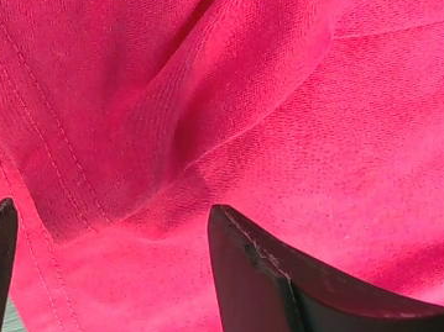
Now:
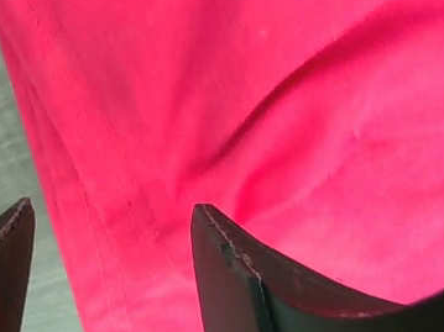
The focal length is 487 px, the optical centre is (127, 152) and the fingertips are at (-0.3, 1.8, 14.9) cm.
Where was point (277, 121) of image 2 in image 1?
[230, 13]
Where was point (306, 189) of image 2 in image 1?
[269, 106]
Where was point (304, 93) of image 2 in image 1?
out of view
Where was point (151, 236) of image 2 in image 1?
[77, 181]
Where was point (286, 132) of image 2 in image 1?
[242, 29]
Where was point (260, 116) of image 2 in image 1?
[207, 8]
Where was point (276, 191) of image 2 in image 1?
[231, 111]
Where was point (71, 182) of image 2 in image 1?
out of view
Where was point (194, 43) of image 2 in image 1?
out of view
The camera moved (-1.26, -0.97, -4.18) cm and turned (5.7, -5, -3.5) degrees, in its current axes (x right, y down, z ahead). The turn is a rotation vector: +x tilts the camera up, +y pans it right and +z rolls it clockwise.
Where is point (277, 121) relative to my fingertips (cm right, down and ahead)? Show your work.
Match in image 1: (230, 13)
Lens distortion: small
Corrected for the turn = (230, 13) rotated by (-5.7, 5, 3.5) degrees = (279, 69)
Shift in y = 69 - 121 = -52 px
Pixels from centre = 69 - 152 = -83 px
Depth = (focal length · move down - pixels from centre · move ahead) / shift = (487 · (-0.97) - (-83) · (-4.18)) / (-52) = (-472.39 - 346.94) / (-52) = -819.33 / (-52) = 15.8 cm
Right of the camera = (x - centre x) · depth / focal length = (277 - 127) · 15.8 / 487 = 4.9 cm
Down from the camera = (y - centre y) · depth / focal length = (121 - 152) · 15.8 / 487 = -1.0 cm
Offset = (right, down, depth) - fingertips = (4.9, -1.0, 15.8) - (-0.3, 1.8, 14.9) = (5.2, -2.8, 0.9) cm
Would closing now pinch that exact spot? no
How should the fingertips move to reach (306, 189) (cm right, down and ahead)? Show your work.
Match in image 1: (269, 106)
Lens distortion: small
Corrected for the turn = (269, 106) rotated by (-5.7, 5, 3.5) degrees = (317, 164)
Shift in y = 164 - 189 = -25 px
Pixels from centre = 164 - 152 = 12 px
Depth = (focal length · move down - pixels from centre · move ahead) / shift = (487 · (-0.97) - 12 · (-4.18)) / (-25) = (-472.39 - (-50.16)) / (-25) = -422.23 / (-25) = 16.9 cm
Right of the camera = (x - centre x) · depth / focal length = (306 - 127) · 16.9 / 487 = 6.2 cm
Down from the camera = (y - centre y) · depth / focal length = (189 - 152) · 16.9 / 487 = 1.3 cm
Offset = (right, down, depth) - fingertips = (6.2, 1.3, 16.9) - (-0.3, 1.8, 14.9) = (6.5, -0.5, 2.0) cm
Would closing now pinch that exact spot? no
